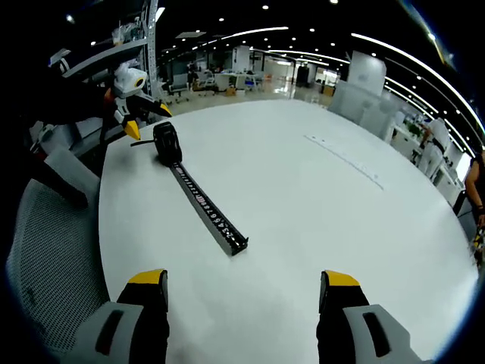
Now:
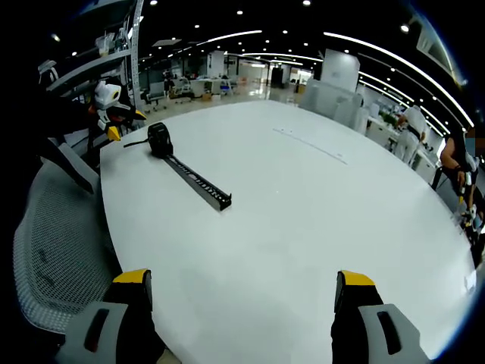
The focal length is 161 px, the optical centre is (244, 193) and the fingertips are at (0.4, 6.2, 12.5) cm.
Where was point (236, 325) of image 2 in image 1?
out of view
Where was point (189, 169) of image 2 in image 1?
[197, 184]
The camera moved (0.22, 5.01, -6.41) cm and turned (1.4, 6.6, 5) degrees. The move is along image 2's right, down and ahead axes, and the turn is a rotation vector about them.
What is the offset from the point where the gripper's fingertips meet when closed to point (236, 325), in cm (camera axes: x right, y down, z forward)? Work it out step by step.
Match in image 1: out of view, so can't triangulate
Depth ≈ 13.8 cm
Right of the camera ≈ -0.8 cm
Down from the camera ≈ 15.1 cm
Offset = (right, down, depth) − fingertips = (-0.8, 15.1, 13.8) − (0.4, 6.2, 12.5) = (-1.2, 8.9, 1.3) cm
Between the fingers? no
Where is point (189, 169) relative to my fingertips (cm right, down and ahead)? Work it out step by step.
Match in image 1: (197, 184)
Lens distortion: small
Corrected for the turn = (197, 184) rotated by (-1.4, -6.6, -5) degrees = (176, 193)
Disparity in y = 193 − 169 = 24 px
Pixels from centre = 193 − 193 = 0 px
Depth = (focal length × move down − pixels from centre × move ahead) ÷ disparity = (161 × 5.01 − 0 × (-6.41)) ÷ 24 = (806.61 − 0) ÷ 24 = 806.61 ÷ 24 = 33.6 cm
Right of the camera ≈ -12.1 cm
Down from the camera ≈ -5.3 cm
Offset = (right, down, depth) − fingertips = (-12.1, -5.3, 33.6) − (0.4, 6.2, 12.5) = (-12.5, -11.5, 21.1) cm
Between the fingers? no
